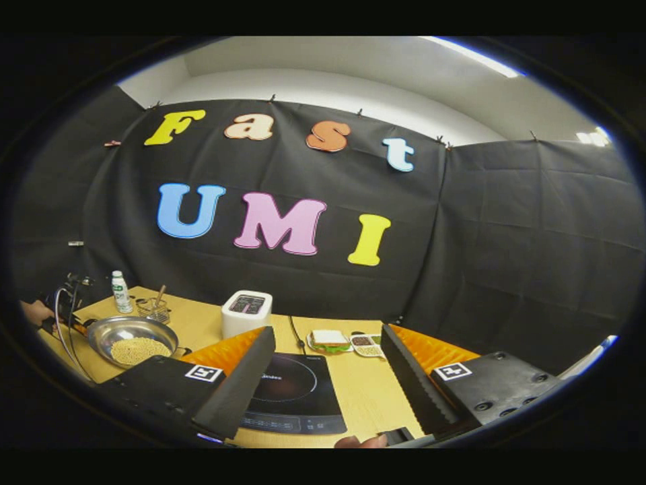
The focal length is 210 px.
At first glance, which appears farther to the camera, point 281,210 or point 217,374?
point 281,210

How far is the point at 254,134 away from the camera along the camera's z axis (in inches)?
29.07

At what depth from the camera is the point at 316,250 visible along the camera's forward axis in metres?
0.835

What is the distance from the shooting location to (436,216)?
0.919 meters

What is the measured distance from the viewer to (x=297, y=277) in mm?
835

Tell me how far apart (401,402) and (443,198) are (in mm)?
1018

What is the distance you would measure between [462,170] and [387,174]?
1.440 feet

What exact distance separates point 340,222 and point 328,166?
277 mm

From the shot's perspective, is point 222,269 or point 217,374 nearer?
point 217,374

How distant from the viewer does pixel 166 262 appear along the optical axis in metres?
0.717

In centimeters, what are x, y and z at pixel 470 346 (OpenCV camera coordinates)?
(67.1, 51.4, 59.8)

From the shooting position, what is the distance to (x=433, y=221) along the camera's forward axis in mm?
919

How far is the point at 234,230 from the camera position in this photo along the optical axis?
2.535 feet

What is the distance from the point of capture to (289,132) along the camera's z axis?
758 millimetres

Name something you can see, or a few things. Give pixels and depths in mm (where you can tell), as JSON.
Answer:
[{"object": "pot", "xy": [132, 340]}, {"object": "induction cooktop", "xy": [293, 390], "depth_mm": 303}]

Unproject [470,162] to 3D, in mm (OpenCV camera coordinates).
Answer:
(753, -496, 736)

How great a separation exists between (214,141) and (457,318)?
1.462 meters
